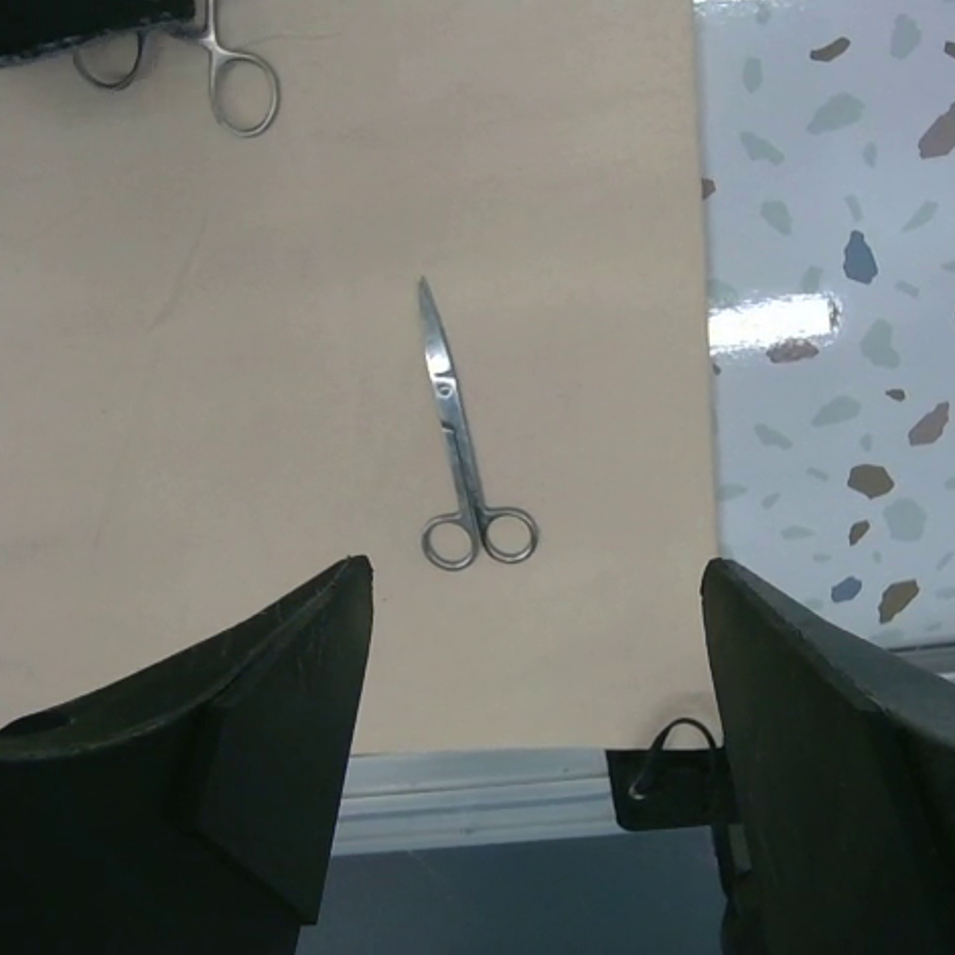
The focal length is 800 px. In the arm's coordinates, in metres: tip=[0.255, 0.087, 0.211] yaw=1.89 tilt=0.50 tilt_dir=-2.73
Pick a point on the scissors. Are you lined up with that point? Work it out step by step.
Scissors: at (475, 518)
Spot straight below the gripper: (565, 348)
Error right in the picture: about -0.042 m
Error up in the picture: about -0.080 m
Picture right, in the arm's axes = (cos(yaw), sin(yaw)) = (cos(1.89), sin(1.89)) = (-0.314, 0.949)
Picture up, in the arm's axes = (-sin(yaw), cos(yaw)) = (-0.949, -0.314)
Move = error right * picture right + error up * picture up = -0.042 * (-0.314, 0.949) + (-0.080) * (-0.949, -0.314) = (0.089, -0.015) m
New position = tip + move = (0.255, 0.087) + (0.089, -0.015) = (0.344, 0.072) m
Length of the move = sqrt(0.089^2 + (-0.015)^2) = 0.090 m
Lined up (within 0.02 m)? 0.090 >= 0.02, so no
